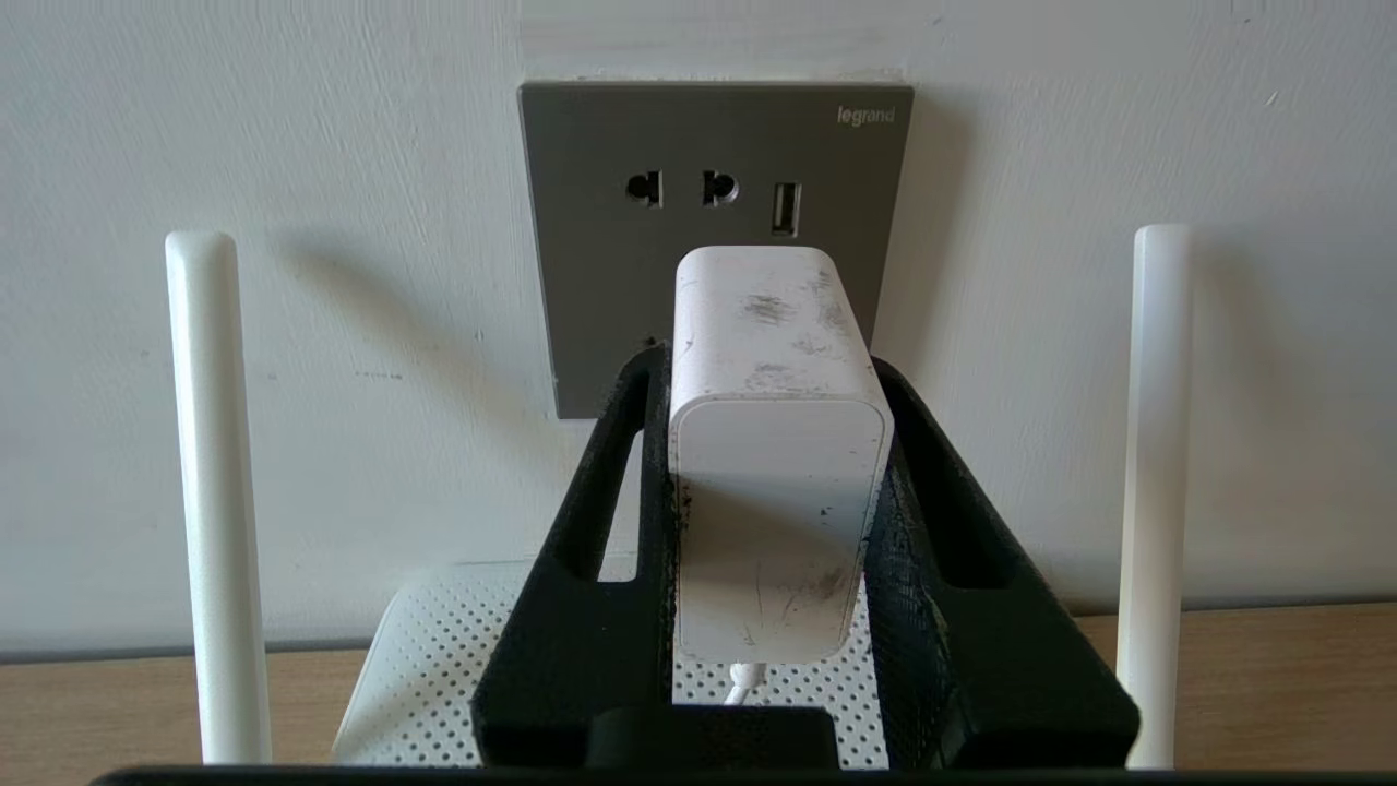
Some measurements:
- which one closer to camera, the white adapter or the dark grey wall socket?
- The closer one is the white adapter.
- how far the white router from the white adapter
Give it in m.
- approx 0.166 meters
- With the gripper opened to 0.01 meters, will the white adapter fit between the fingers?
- no
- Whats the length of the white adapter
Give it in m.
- I'd put the white adapter at 0.070 meters.
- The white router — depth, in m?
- Approximately 0.216 meters.
